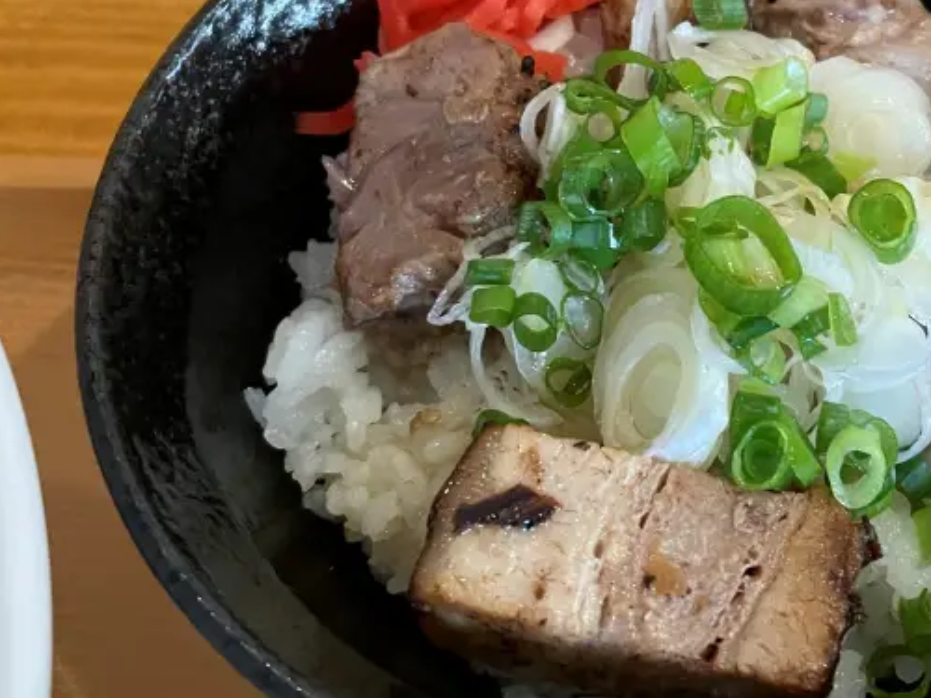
Prompt: Tell me how far into the scene the pork and rice dish located at (x=704, y=332) sits, measured from the camera. In mm, please. Use a full sentence.
Response: The photo places the pork and rice dish located at (x=704, y=332) at a depth of 223 mm.

Prompt: Is the grilled pork chunk located at (x=637, y=576) at a shallower depth than point (x=475, y=187)?
Response: Yep.

Prompt: Need the closer of point (x=682, y=644) and point (x=406, y=151) to the camera. Use a full sentence.
Response: Between point (x=406, y=151) and point (x=682, y=644), the nearer to the camera turns out to be point (x=682, y=644).

Prompt: need distance the sliced green onion located at (x=742, y=255) to the pork and rice dish located at (x=704, y=332)
In mm, please. Use a full sentence.
Response: The real-world distance between the sliced green onion located at (x=742, y=255) and the pork and rice dish located at (x=704, y=332) is approximately 10 mm.

Prompt: How far away from the viewer does the sliced green onion located at (x=742, y=255) sit? In mm, please. Use a full sentence.
Response: The camera is separated from the sliced green onion located at (x=742, y=255) by 224 mm.

Prompt: distance from point (x=682, y=644) to the grilled pork chunk located at (x=637, y=576)? In mm, please. Use a full sentence.
Response: The Euclidean distance from point (x=682, y=644) to the grilled pork chunk located at (x=637, y=576) measures 9 mm.

Prompt: Say the depth of point (x=768, y=140). In mm, please. Use a full sentence.
Response: The estimated depth of point (x=768, y=140) from the camera is 236 mm.

